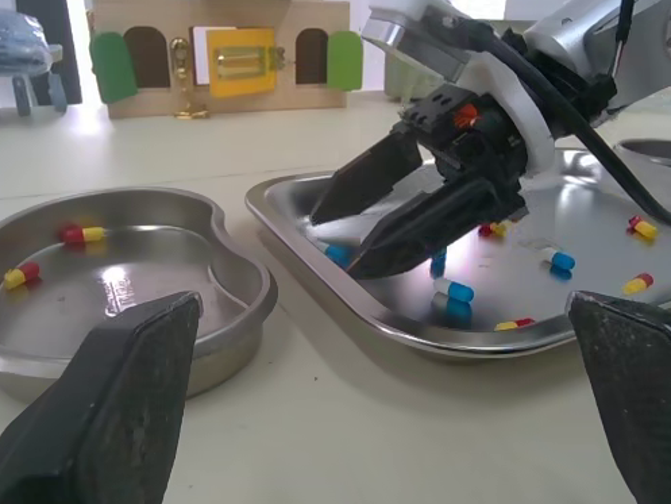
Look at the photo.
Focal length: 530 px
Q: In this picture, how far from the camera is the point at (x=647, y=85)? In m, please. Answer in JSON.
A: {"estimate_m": 0.24}
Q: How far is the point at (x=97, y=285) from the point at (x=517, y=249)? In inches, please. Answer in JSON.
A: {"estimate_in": 9}
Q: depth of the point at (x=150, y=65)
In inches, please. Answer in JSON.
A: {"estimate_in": 24}
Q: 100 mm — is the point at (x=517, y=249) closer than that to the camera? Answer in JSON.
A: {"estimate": false}
